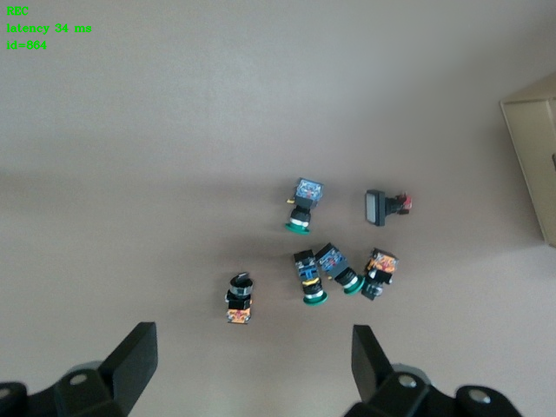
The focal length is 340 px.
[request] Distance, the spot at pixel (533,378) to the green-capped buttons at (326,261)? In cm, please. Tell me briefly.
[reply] 45.0 cm or so.
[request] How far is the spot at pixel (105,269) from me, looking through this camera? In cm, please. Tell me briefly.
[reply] Around 52.1 cm.
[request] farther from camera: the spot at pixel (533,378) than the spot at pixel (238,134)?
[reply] Yes
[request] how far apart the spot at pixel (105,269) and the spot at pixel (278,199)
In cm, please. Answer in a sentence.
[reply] The distance is about 29.1 cm.
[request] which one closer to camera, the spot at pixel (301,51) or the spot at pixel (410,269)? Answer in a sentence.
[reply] The spot at pixel (301,51) is closer.
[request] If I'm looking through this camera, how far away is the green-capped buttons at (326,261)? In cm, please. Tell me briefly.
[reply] Around 50.0 cm.
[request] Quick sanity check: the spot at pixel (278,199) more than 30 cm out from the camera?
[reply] Yes
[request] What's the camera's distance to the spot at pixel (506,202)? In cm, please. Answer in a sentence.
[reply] It's roughly 51.6 cm from the lens.
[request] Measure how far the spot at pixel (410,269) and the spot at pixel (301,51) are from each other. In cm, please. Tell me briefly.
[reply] ~36.8 cm
